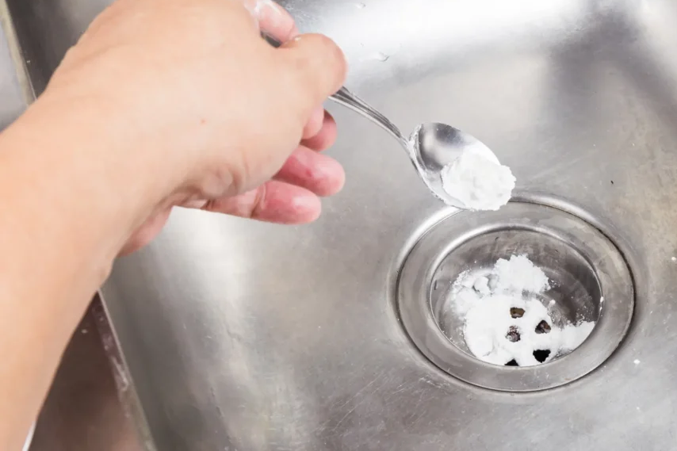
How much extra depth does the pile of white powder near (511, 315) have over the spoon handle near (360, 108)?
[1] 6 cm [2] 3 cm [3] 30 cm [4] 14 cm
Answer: 1
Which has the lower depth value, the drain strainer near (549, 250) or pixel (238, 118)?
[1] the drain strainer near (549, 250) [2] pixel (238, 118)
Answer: 2
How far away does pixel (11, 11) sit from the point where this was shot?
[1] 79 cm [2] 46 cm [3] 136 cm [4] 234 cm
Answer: 2
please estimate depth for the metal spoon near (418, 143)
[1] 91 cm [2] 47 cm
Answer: 2
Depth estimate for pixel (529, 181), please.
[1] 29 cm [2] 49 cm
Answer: 2
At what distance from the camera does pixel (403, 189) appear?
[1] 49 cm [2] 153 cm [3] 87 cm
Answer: 1
